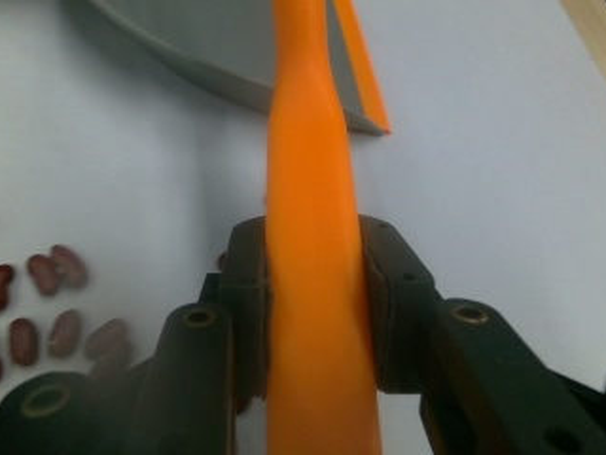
Input: dist pixel (139, 327) to pixel (391, 372) (meters)? Roughly is fine.
Output: 0.09 m
Input: What's the z-distance of pixel (506, 308) from the camera (meters)? Roughly is fine.
Output: 0.18 m
Input: I'm trying to tell which is farther from the camera, pixel (391, 372) or pixel (91, 36).
Output: pixel (91, 36)
Input: How distant is pixel (506, 308) from pixel (86, 287) (meters)? Roughly is fine.
Output: 0.17 m
Input: What depth does the camera see pixel (561, 345) at (meters)? Roughly is fine.
Output: 0.18 m
Input: 0.1 m: is pixel (324, 304) farther than that from the camera?
Output: no
